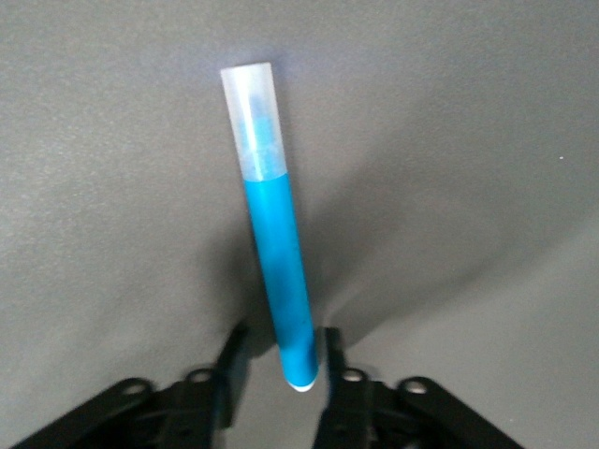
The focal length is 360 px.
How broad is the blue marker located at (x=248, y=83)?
15 millimetres

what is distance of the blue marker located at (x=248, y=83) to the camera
108 millimetres

